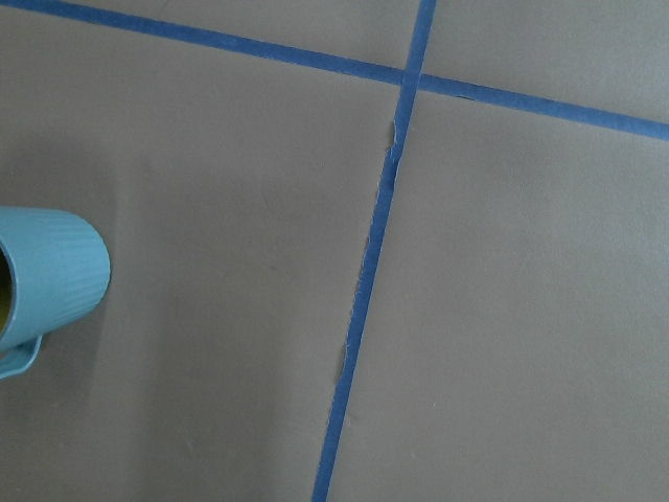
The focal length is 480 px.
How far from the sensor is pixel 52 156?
1.065 feet

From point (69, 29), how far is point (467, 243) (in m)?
0.299

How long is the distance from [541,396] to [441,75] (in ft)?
0.732

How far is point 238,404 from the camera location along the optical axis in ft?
1.086

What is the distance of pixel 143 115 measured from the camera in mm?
321

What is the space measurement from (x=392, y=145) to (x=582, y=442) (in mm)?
237

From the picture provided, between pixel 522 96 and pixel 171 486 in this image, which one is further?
pixel 171 486

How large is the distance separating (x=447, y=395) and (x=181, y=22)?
304mm

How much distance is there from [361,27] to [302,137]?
0.080 meters

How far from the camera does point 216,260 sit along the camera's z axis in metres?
0.325

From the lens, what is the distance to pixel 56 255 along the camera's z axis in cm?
27.0

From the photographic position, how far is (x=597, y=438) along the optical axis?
1.067 ft

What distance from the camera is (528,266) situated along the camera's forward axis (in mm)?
319

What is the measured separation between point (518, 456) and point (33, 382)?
33.7 centimetres

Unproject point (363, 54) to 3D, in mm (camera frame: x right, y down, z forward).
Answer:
(18, -126, 314)

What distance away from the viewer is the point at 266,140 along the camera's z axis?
1.047ft

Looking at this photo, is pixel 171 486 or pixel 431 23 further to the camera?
pixel 171 486

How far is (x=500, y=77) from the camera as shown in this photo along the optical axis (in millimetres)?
312

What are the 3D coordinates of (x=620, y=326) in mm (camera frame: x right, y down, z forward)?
(189, 51, 320)

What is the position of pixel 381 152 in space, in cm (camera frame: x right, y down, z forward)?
(3.0, -6.4, 31.7)
